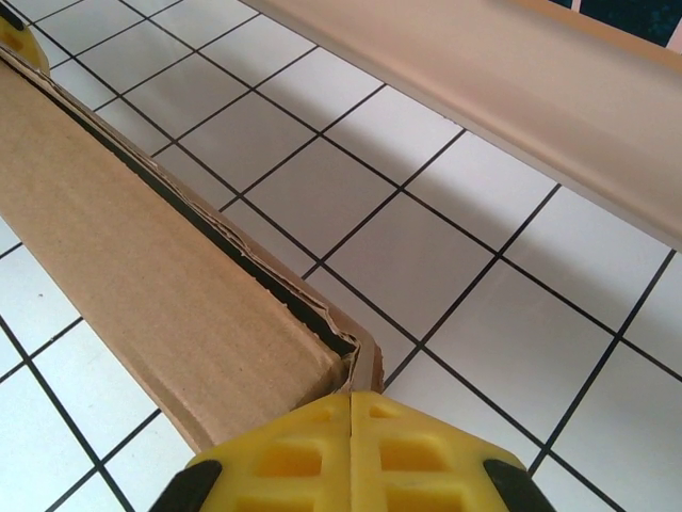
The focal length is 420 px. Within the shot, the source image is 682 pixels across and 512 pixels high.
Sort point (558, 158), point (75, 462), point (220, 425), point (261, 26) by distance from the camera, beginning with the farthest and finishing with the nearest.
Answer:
point (261, 26)
point (558, 158)
point (75, 462)
point (220, 425)

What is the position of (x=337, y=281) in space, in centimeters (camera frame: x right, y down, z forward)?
(-0.3, 1.6, 32.6)

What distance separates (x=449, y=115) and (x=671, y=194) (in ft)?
0.653

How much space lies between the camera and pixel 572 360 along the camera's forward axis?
290 millimetres

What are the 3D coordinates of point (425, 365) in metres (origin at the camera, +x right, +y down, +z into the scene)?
(0.059, 0.073, 0.291)

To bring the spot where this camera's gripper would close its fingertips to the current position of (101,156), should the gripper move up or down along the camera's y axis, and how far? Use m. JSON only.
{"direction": "up", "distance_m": 0.078}

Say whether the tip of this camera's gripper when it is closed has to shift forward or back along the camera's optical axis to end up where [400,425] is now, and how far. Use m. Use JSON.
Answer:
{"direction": "back", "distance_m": 0.019}

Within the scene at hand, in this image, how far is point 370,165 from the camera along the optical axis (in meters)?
0.383

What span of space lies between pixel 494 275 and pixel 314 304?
22.6 cm

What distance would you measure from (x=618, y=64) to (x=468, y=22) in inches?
5.07

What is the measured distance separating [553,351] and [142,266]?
0.890 ft

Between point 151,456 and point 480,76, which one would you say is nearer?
point 151,456

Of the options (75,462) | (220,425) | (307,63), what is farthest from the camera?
(307,63)

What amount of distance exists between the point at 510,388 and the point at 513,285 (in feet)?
0.259

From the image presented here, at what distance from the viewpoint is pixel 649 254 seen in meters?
0.329

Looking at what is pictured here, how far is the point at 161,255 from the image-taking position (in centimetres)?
14.6

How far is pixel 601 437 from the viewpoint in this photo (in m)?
0.265

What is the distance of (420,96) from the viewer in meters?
0.429

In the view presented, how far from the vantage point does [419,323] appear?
0.307 metres

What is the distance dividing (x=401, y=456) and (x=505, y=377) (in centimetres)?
24.2

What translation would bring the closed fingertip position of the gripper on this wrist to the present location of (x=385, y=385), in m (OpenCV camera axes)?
(0.028, 0.050, 0.193)

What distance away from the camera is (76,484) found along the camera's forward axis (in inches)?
10.21

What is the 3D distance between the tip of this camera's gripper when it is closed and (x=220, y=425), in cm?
4.4

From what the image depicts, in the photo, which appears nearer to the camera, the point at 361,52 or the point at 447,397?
the point at 447,397

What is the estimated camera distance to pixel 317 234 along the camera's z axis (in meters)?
0.348

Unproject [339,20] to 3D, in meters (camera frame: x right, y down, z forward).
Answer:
(-0.001, -0.271, 0.474)

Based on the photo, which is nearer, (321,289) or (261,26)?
(321,289)
